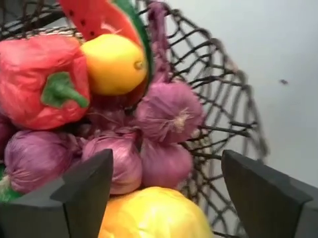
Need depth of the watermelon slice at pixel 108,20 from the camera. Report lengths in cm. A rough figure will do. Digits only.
20

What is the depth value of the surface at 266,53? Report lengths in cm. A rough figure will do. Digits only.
35

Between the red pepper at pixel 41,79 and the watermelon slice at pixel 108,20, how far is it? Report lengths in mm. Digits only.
94

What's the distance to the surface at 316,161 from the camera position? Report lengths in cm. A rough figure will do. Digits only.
27

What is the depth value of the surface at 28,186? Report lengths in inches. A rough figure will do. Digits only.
6

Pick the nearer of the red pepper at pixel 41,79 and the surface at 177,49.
red pepper at pixel 41,79

